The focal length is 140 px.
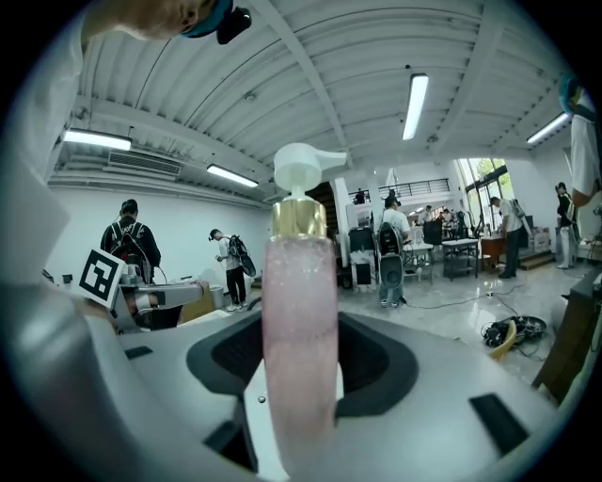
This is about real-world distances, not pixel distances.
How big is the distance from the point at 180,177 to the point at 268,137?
2.233 m

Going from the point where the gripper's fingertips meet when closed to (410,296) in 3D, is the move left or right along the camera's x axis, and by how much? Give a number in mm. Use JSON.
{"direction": "right", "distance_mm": 1903}

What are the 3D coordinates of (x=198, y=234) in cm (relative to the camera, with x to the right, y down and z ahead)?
(-248.3, -17.1, 296.1)

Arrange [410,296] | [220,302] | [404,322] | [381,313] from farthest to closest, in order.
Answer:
[220,302] → [410,296] → [381,313] → [404,322]

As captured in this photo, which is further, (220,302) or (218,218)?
(218,218)

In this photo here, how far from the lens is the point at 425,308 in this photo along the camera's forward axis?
5.217ft

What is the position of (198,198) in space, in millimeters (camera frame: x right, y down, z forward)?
(-2489, -1040, 2856)

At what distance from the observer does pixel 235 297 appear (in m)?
2.678

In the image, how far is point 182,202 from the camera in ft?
8.642

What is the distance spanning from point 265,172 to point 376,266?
10.489 ft

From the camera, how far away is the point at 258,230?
4.706 meters

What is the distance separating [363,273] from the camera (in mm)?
2650

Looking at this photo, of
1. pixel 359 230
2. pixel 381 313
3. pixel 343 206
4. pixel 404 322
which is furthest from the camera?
pixel 343 206

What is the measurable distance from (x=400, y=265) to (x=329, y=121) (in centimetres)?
235.1

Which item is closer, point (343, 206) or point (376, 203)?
point (376, 203)

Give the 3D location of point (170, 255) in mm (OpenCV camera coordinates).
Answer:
(-2793, 286, 2366)

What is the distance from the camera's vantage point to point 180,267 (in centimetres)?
251.2

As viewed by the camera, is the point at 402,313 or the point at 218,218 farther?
the point at 218,218

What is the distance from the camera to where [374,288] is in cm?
258.3

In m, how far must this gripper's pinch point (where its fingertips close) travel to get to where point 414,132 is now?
2.702

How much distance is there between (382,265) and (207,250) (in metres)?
3.706

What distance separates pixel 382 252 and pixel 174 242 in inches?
155.55

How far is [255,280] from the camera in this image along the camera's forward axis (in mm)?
4259

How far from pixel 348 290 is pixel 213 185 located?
4.168 m

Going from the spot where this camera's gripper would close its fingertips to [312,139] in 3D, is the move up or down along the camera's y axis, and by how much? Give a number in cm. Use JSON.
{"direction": "up", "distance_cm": 184.9}

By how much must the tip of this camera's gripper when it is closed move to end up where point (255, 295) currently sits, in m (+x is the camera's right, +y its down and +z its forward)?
(-1.165, 1.253, 3.185)

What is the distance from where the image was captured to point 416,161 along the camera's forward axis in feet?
8.048
